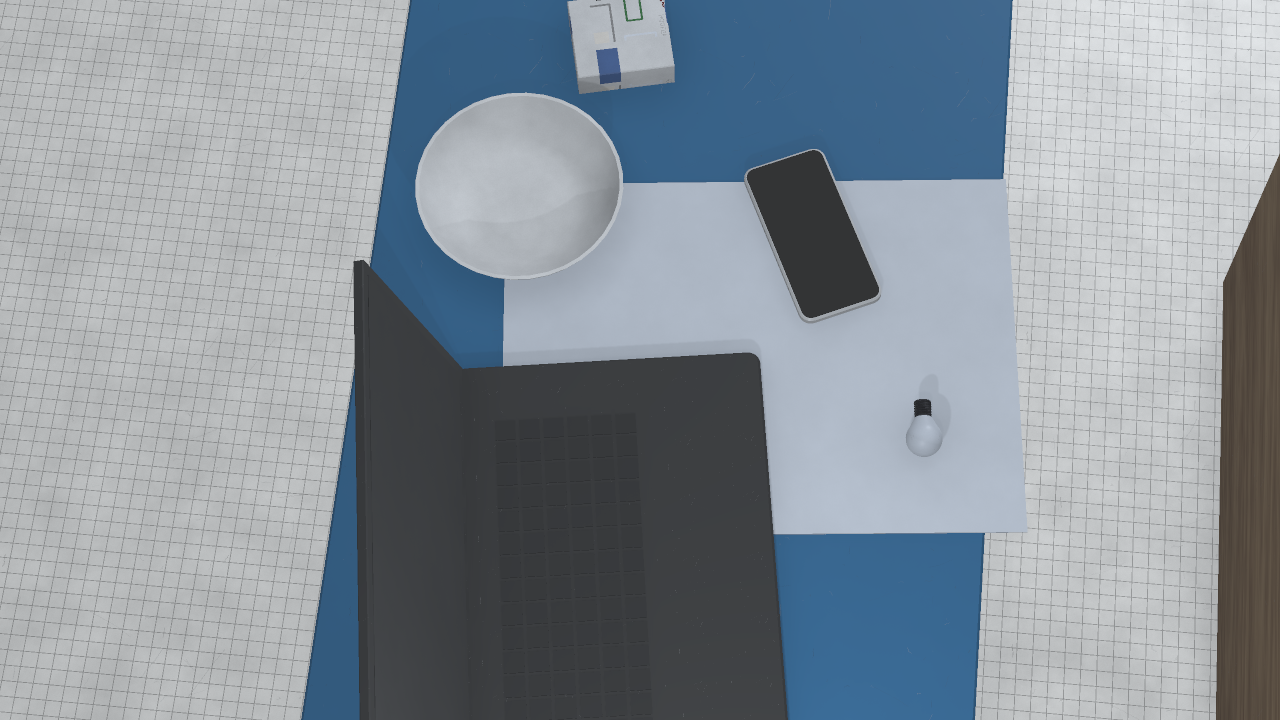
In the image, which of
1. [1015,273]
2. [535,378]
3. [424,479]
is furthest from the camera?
[1015,273]

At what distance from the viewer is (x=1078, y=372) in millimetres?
3001

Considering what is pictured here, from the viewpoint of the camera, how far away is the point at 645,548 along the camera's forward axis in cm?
208.0

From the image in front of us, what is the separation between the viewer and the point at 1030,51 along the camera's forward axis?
3.160 metres

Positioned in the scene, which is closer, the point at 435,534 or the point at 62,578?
the point at 435,534

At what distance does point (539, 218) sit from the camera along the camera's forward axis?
220.0cm

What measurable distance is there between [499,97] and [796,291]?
0.292m

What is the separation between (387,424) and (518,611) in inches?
8.25

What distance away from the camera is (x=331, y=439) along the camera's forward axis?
9.798ft

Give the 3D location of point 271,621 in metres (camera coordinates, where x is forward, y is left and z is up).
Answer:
(2.906, 0.398, -0.283)

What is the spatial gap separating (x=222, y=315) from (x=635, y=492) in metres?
1.071

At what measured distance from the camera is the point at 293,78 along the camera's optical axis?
3.164 metres

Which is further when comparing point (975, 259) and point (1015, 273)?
point (1015, 273)

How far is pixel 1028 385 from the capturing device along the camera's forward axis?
117.97 inches

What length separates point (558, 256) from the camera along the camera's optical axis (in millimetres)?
2177

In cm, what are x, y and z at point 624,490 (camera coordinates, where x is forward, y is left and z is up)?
(209.8, 1.2, -10.2)

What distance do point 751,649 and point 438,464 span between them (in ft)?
0.907
